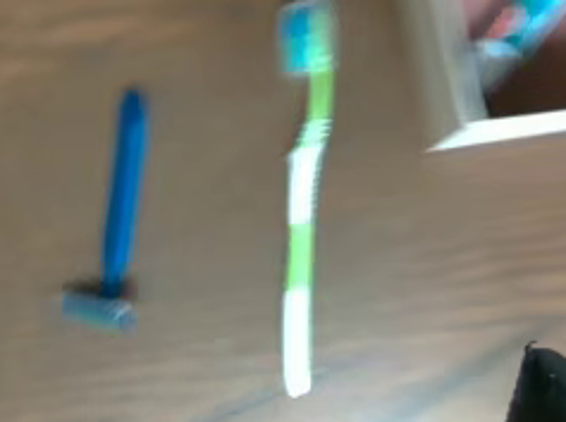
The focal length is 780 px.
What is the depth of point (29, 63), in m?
0.411
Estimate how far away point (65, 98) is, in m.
0.406
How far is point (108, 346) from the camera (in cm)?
38.5
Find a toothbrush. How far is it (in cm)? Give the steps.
Location: (306, 22)
Edge pixels: (308, 1), (308, 392)
Size in the image = 392 - 1 = 391 px
Real size: about 19.3 cm
Depth = focal length * real size / size in the image = 780 * 19.3 / 391 = 38.5 cm
